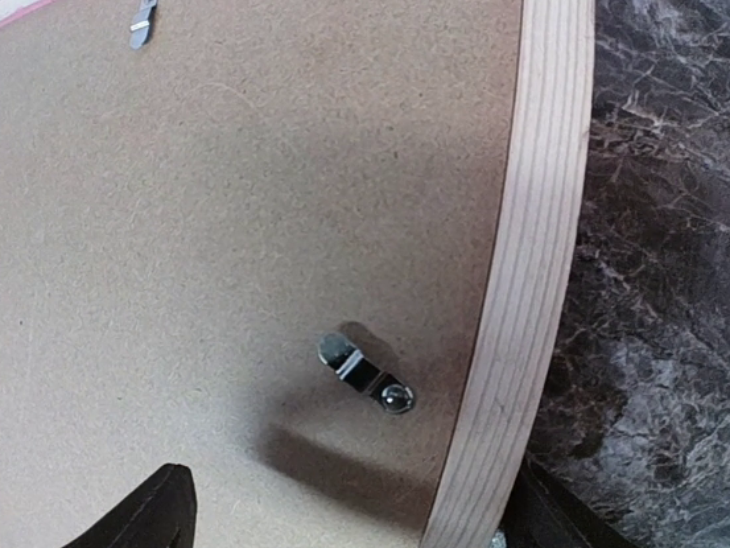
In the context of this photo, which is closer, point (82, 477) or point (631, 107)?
point (631, 107)

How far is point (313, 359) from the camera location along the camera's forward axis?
0.355ft

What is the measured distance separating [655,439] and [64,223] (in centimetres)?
19.8

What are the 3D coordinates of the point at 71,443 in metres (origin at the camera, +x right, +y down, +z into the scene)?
(-0.117, 0.069, 0.147)

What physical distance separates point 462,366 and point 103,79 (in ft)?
0.504

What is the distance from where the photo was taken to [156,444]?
5.03 inches

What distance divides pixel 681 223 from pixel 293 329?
0.095 m

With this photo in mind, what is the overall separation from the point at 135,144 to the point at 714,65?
0.165 meters

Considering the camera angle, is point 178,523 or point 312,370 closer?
point 178,523

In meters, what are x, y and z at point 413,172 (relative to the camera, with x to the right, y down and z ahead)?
(0.011, -0.023, 0.101)

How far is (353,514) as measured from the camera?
106mm

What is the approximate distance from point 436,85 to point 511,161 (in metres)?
0.026

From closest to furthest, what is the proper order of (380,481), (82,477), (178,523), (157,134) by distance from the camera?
(178,523) < (380,481) < (157,134) < (82,477)

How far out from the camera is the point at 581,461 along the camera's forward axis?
9.3cm

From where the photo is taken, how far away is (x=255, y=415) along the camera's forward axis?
0.375 ft

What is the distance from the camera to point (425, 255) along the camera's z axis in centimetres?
10.0

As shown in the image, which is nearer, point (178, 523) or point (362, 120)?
point (178, 523)

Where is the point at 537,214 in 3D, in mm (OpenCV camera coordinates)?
(36, -12, 89)

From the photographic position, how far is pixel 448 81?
0.097 metres

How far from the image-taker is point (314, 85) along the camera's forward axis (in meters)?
0.108

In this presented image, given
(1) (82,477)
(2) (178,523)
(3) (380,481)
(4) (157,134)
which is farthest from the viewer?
(1) (82,477)

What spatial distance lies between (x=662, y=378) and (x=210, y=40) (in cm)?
15.2

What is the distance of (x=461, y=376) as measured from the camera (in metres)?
0.097
